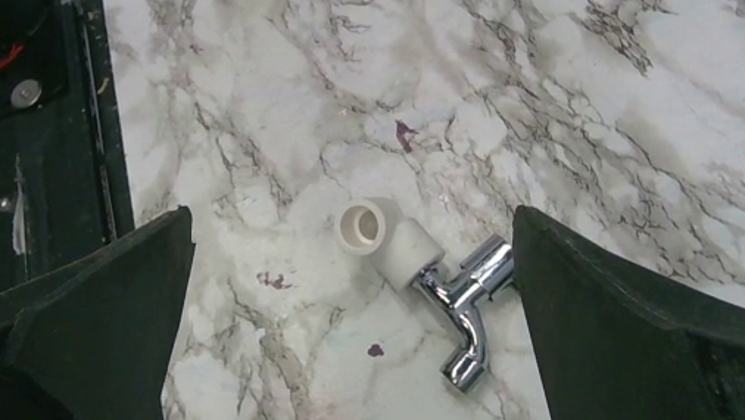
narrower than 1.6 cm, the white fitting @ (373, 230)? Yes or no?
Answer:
No.
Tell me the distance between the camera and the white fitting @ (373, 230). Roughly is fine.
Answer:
34 cm.
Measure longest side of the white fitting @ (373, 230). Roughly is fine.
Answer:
5 cm.
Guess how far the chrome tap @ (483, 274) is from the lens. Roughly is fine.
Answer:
33 cm.
